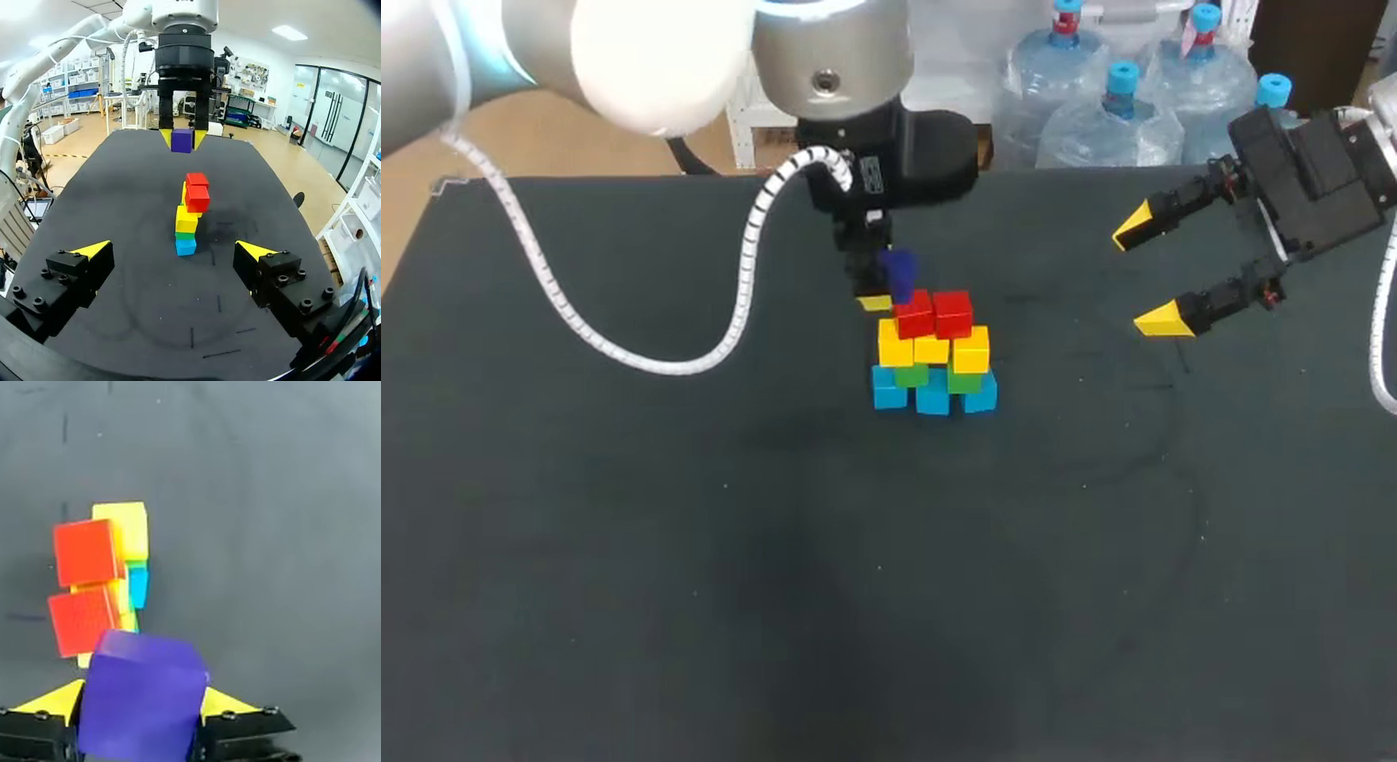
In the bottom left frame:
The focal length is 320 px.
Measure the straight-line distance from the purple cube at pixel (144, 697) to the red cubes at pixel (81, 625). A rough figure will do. ~8 cm.
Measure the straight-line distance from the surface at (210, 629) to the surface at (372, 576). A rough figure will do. ~17 cm.
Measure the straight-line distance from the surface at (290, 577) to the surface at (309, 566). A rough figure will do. ~2 cm.
